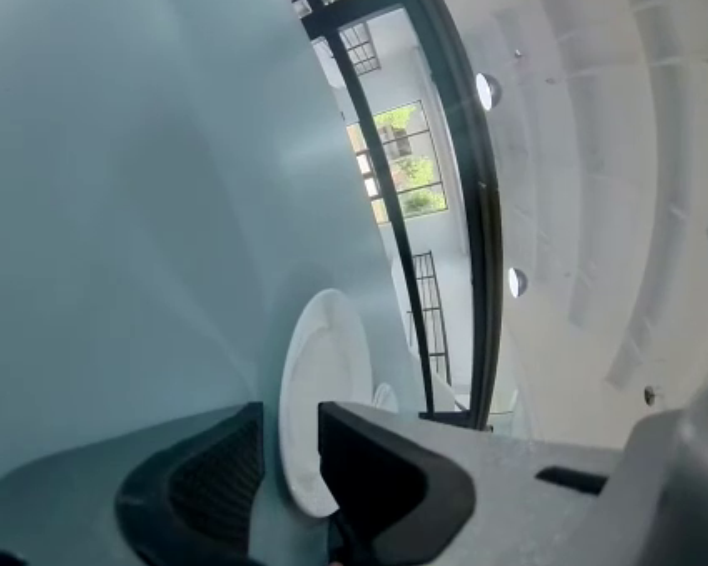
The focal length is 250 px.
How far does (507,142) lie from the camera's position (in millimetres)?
4938

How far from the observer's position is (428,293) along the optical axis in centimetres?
678.1

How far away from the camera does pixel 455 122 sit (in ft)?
1.584

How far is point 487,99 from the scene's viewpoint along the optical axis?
9.553ft

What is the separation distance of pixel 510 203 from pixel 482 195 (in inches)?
256.60

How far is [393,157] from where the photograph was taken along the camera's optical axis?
7.187 metres

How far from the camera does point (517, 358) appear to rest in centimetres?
453.9

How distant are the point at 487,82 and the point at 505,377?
4663mm

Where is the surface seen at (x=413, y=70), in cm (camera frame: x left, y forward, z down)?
(-186.7, 568.6, -556.3)

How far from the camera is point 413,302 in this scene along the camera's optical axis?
0.776 metres

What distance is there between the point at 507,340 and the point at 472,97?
18.247ft

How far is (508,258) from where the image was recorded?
647.2 centimetres

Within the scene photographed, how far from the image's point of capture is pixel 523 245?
572.6 centimetres

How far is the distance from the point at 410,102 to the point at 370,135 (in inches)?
295.12

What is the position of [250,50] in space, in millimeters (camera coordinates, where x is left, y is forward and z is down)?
(77, 160, -204)

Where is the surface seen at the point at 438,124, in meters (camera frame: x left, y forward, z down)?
(-2.401, 6.151, -4.144)

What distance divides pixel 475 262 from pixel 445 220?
8231mm

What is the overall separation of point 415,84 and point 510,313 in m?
6.167
